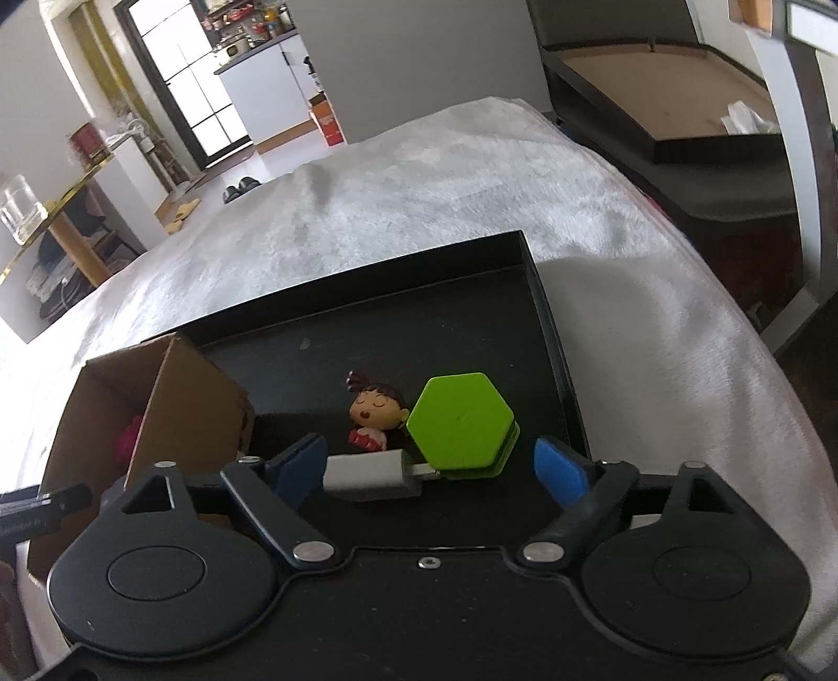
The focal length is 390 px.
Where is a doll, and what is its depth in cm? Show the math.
Pixel: (379, 410)
Opposite edges: (358, 445), (382, 383)
Size in the image = √((382 − 358)² + (445 − 383)²) = 66 px
Real size ≈ 4.0 cm
Distance from the camera = focal length × real size ÷ size in the image = 390 × 4.0 ÷ 66 = 23.6 cm
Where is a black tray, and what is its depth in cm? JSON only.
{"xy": [458, 308], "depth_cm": 29.3}
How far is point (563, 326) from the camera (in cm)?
25.6
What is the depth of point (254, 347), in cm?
33.4
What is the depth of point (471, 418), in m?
0.18
